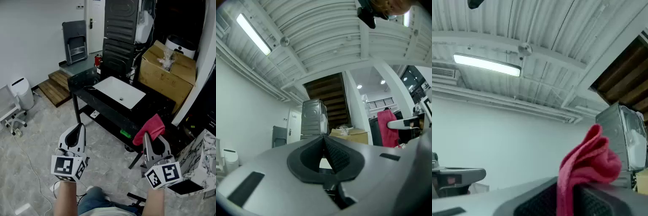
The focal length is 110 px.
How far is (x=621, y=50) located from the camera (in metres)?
1.193

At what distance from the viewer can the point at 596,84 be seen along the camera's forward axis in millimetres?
2019

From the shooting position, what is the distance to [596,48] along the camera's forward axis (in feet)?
4.963

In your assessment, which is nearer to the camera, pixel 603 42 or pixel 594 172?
pixel 594 172

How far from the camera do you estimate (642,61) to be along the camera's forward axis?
3.919ft

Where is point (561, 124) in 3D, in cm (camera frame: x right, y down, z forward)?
(57.0, 45.8, 296.3)

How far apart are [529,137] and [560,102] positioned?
3.724 feet

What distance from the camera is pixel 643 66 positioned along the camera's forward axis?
1.165 meters

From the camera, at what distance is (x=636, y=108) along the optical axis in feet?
5.104

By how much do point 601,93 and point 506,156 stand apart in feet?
7.941

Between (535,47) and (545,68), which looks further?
(545,68)

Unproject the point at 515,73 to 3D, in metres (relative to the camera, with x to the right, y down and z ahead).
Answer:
(-0.407, -0.554, 1.821)

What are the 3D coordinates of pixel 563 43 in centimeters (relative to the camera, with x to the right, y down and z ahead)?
(31.9, -102.2, 160.6)

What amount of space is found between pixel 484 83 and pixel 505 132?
128.0 centimetres

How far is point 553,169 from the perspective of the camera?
231.6 centimetres

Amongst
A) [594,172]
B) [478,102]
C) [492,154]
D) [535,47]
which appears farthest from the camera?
[478,102]

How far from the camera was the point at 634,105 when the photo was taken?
5.304 ft

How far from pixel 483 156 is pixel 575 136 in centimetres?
235.1

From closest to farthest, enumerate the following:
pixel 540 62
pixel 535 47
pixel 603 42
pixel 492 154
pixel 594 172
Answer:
pixel 594 172 → pixel 603 42 → pixel 535 47 → pixel 540 62 → pixel 492 154

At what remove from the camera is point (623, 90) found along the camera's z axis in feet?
5.298

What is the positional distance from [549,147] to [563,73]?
1.750m

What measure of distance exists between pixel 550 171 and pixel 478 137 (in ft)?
5.900

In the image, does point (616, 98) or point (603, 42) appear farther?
point (616, 98)
